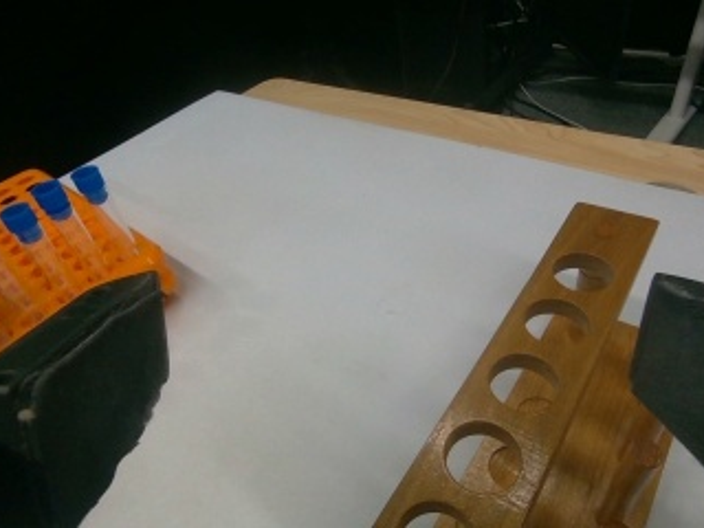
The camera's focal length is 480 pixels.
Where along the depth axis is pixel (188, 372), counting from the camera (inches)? 11.8 inches
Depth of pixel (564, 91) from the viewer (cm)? 178.2 centimetres
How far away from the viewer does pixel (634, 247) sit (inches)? 7.8 inches
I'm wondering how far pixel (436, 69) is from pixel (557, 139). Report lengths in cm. 121.8 centimetres
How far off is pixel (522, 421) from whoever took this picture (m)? 0.151 metres
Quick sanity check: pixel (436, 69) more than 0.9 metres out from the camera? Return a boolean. True
